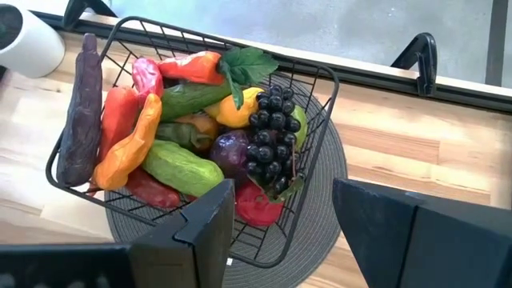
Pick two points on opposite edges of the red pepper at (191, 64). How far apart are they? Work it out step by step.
True span: about 3.2 cm
Opposite edges: (191, 54), (191, 81)
Span in the image = 81 - 54 = 27 px
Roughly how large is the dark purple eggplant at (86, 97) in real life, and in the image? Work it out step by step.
True span: about 16.4 cm
Opposite edges: (72, 186), (96, 42)
Span in the image = sqrt((96 - 72)^2 + (186 - 42)^2) = 146 px
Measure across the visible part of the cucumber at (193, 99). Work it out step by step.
True span: about 3.8 cm
Opposite edges: (187, 83), (198, 111)
Span in the image = sqrt((198 - 187)^2 + (111 - 83)^2) = 30 px
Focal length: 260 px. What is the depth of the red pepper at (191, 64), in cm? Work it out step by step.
Distance from the camera = focal length * true span / span in the image = 260 * 3.2 / 27 = 30.8 cm
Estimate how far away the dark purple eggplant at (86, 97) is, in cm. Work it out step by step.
Distance from the camera = focal length * true span / span in the image = 260 * 16.4 / 146 = 29.2 cm
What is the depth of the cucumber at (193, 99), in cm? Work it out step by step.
Distance from the camera = focal length * true span / span in the image = 260 * 3.8 / 30 = 32.9 cm
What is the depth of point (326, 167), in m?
0.390
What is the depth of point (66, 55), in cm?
46.9
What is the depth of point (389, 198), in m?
0.071
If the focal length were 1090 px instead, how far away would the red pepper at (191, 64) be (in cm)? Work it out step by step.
Distance from the camera = focal length * true span / span in the image = 1090 * 3.2 / 27 = 129.2 cm
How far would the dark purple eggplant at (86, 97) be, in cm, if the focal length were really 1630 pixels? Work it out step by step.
Distance from the camera = focal length * true span / span in the image = 1630 * 16.4 / 146 = 183.1 cm
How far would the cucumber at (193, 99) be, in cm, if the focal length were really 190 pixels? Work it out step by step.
Distance from the camera = focal length * true span / span in the image = 190 * 3.8 / 30 = 24.1 cm
